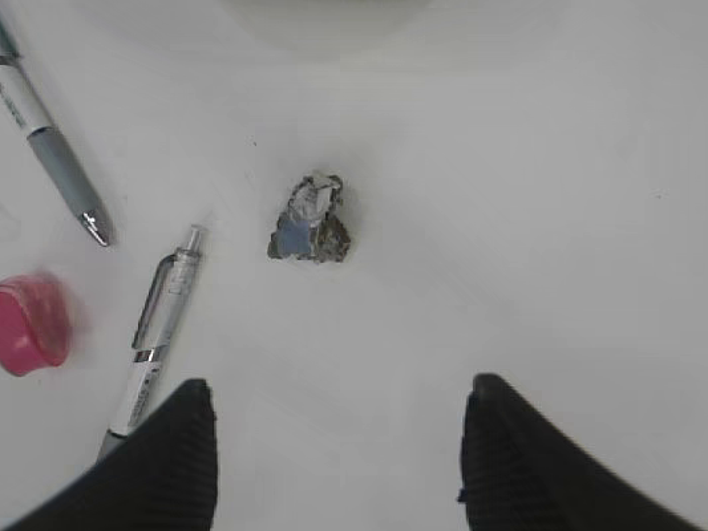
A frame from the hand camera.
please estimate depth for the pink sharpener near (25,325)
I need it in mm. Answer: The pink sharpener near (25,325) sits about 254 millimeters away.
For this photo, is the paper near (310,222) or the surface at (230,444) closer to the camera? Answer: The closer one is the paper near (310,222).
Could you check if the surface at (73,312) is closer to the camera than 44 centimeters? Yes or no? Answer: yes
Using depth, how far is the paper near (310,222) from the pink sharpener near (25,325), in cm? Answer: The distance is about 11.8 centimeters.
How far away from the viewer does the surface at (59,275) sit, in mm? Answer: I'd estimate 287 millimeters.
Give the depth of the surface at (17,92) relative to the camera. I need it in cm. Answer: Roughly 27.7 centimeters from the viewpoint.
